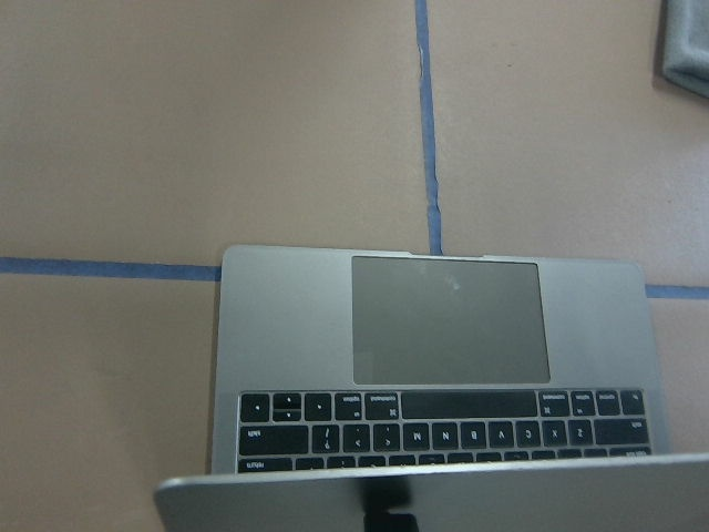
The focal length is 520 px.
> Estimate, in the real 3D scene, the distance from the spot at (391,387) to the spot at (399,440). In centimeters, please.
3.3 cm.
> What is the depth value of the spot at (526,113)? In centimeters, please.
41.6 cm.
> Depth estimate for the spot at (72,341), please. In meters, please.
0.311 m.
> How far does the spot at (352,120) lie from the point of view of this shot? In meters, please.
0.386 m.
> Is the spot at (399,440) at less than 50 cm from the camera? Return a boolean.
True
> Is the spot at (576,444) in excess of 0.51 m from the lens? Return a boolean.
False
